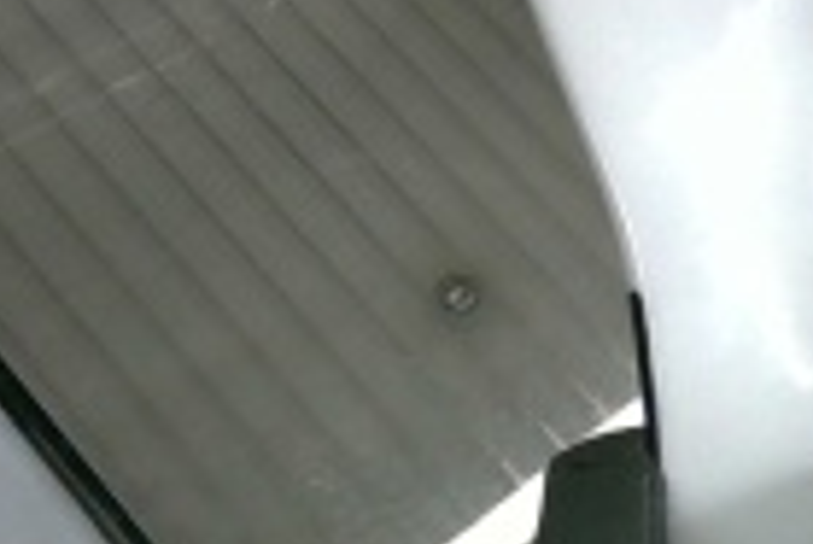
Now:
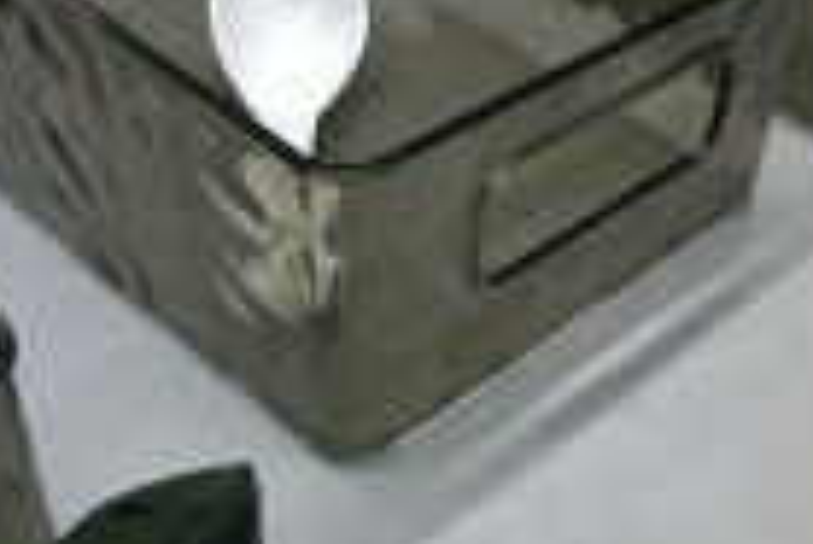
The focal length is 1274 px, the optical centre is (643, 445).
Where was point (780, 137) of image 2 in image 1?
out of view
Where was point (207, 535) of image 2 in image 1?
on the gripper
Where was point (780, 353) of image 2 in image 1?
out of view
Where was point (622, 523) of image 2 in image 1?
out of view
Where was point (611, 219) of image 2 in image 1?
out of view
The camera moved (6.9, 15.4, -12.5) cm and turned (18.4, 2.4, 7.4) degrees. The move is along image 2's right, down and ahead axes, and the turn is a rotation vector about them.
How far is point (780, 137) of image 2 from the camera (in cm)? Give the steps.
Match in image 1: out of view, so can't triangulate
Depth ≈ 37.7 cm
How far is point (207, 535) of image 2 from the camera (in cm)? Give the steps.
Match in image 1: it moves with the camera, so can't triangulate
Depth ≈ 8.6 cm
